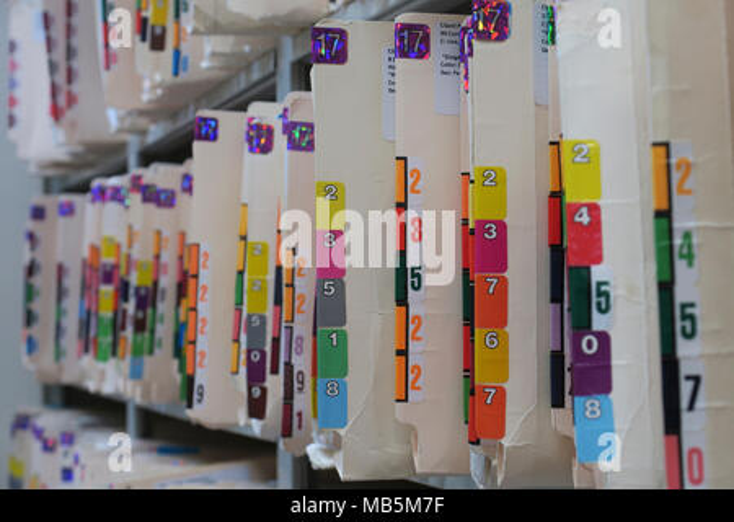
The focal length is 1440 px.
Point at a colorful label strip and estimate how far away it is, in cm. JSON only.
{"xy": [679, 315], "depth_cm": 56.9}
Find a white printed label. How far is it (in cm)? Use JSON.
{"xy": [389, 93], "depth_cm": 74.7}
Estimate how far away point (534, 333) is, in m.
0.652
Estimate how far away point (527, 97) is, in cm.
65.6
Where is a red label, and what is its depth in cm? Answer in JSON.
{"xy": [584, 234], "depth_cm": 58.5}
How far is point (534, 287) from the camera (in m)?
0.652
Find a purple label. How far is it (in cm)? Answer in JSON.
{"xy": [591, 362], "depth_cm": 58.0}
